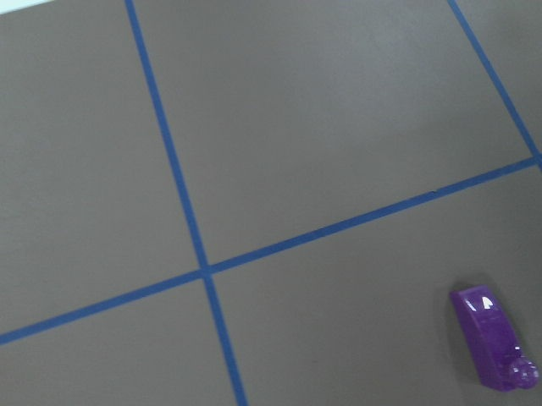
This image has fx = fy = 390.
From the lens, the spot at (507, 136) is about 18.3in away.
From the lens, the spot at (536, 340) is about 16.1in away.
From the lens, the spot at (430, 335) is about 16.0in away.
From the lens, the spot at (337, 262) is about 16.6in away.
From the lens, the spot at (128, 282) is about 16.1in away.
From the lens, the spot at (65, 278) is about 16.1in away.
